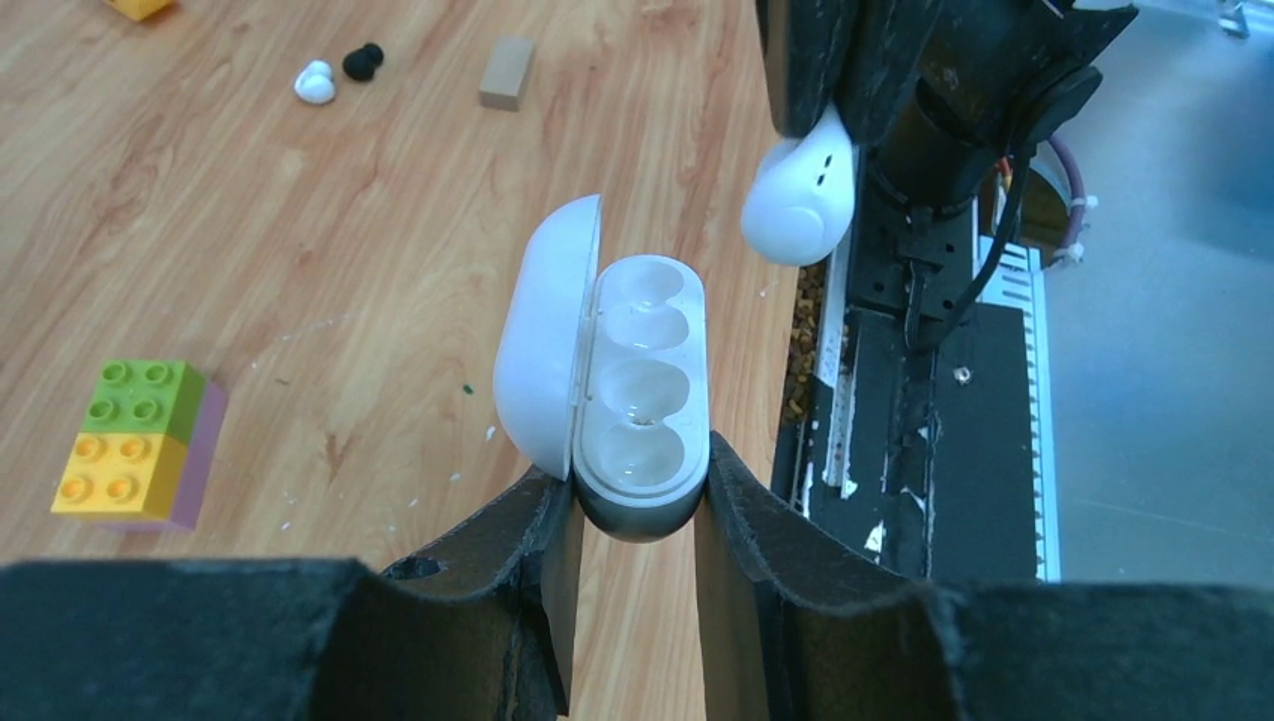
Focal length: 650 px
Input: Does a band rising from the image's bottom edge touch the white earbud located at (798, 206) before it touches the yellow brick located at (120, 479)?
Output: No
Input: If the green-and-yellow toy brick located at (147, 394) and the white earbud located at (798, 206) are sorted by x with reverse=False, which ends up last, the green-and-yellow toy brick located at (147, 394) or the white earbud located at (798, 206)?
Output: The white earbud
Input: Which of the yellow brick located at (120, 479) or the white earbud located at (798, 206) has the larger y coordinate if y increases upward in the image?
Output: The white earbud
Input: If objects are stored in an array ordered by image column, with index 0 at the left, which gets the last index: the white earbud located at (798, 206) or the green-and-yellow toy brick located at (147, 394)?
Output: The white earbud
